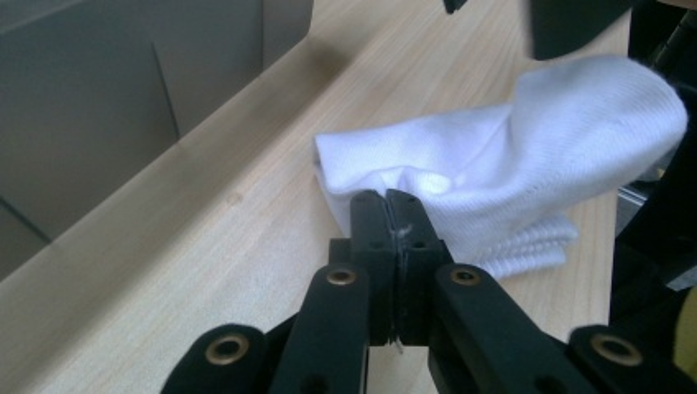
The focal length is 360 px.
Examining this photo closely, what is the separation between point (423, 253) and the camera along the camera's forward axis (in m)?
0.075

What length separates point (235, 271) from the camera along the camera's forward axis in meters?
0.128

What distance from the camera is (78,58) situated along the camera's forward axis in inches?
3.68

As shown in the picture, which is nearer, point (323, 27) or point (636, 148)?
point (636, 148)

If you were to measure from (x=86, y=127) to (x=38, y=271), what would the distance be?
5.1 centimetres

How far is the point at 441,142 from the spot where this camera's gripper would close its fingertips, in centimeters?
3.2

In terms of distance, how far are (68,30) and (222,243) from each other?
0.253 ft

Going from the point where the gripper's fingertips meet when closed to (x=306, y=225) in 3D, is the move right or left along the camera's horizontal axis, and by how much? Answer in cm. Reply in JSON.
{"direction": "left", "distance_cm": 2.6}

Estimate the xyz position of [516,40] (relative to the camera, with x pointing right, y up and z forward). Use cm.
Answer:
(12.2, 11.4, 25.7)

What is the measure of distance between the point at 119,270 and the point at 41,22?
0.077 meters

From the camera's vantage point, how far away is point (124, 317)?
11.3 cm

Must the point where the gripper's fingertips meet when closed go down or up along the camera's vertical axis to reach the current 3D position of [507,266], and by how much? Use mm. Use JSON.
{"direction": "down", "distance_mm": 18}

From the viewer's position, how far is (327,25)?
0.226 m

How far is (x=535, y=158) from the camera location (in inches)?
4.29

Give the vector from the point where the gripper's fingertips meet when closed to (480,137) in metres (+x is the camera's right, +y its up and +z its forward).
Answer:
(0.033, 0.027, 0.001)

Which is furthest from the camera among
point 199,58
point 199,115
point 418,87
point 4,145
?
point 418,87

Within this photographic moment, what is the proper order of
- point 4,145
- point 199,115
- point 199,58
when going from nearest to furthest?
point 4,145 → point 199,58 → point 199,115

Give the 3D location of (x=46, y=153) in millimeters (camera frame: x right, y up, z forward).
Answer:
(-86, 12, 101)

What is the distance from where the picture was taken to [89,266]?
0.392 ft

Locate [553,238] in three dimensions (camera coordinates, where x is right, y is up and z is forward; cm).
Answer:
(7.3, -1.5, 12.7)

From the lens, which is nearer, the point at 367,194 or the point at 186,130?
the point at 367,194

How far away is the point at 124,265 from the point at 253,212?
0.048 meters

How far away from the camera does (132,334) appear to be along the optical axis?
111 millimetres

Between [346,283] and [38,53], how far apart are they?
91 mm

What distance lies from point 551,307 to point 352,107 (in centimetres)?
12.8

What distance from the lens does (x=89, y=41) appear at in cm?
9.4

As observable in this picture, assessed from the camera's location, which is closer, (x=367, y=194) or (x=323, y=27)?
(x=367, y=194)
